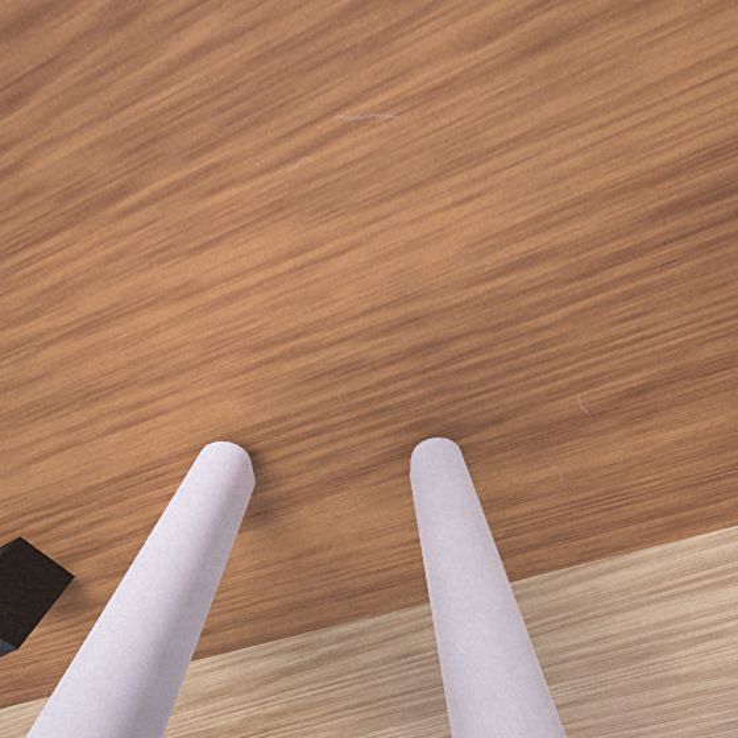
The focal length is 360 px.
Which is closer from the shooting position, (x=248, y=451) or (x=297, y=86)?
(x=297, y=86)

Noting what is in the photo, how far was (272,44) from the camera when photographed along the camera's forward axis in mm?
66

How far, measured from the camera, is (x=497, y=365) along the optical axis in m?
0.093

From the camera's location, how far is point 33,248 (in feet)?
0.264

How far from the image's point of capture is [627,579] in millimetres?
129

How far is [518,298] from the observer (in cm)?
8.5

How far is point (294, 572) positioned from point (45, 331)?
0.339 feet

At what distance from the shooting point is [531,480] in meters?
0.109

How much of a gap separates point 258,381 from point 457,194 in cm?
6.5

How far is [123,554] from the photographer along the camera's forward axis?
0.400 feet

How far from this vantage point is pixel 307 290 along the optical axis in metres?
0.084

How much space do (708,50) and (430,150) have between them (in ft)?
0.171

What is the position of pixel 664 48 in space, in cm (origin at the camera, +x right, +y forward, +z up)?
(5.4, 6.6, 5.8)

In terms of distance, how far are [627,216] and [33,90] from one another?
0.398 ft

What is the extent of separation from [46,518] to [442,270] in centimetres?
14.2

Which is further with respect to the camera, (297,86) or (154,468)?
(154,468)

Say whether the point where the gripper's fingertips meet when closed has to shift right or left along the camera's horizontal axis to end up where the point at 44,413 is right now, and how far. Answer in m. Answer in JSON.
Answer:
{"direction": "left", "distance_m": 0.078}

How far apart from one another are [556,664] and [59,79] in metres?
0.240

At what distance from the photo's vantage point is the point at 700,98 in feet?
0.226

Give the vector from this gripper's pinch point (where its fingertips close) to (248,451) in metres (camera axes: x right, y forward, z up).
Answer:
(-0.024, 0.004, 0.004)

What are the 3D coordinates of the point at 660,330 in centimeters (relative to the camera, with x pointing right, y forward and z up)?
(7.2, 8.9, 1.0)

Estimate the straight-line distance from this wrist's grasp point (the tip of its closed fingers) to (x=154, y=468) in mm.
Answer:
53

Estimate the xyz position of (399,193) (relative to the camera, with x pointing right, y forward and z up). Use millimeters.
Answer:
(7, 76, 37)
